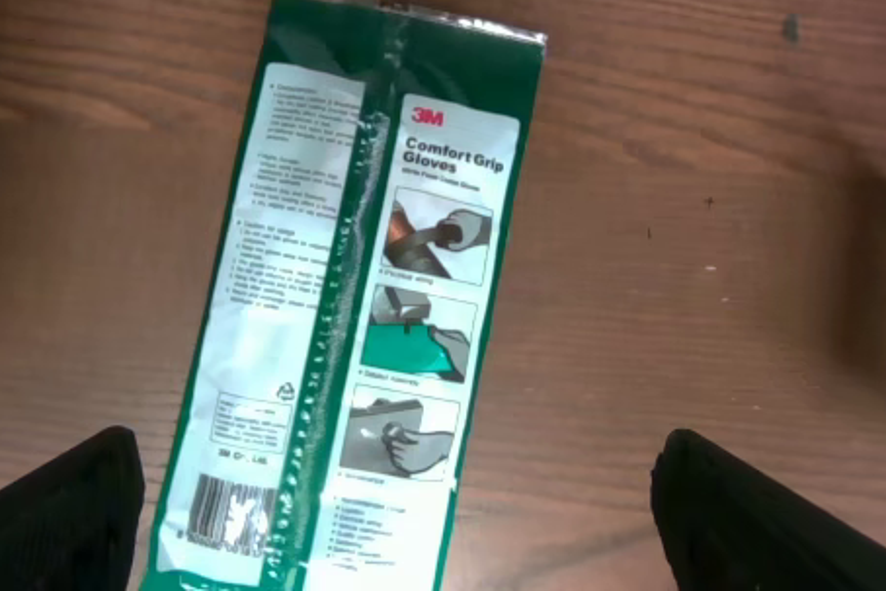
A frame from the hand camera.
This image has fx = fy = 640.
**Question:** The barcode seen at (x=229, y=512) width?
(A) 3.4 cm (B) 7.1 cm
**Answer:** A

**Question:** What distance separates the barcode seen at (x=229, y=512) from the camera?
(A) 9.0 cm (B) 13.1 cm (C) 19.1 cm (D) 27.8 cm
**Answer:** D

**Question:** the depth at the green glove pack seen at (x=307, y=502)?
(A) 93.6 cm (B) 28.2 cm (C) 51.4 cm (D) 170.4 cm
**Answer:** B

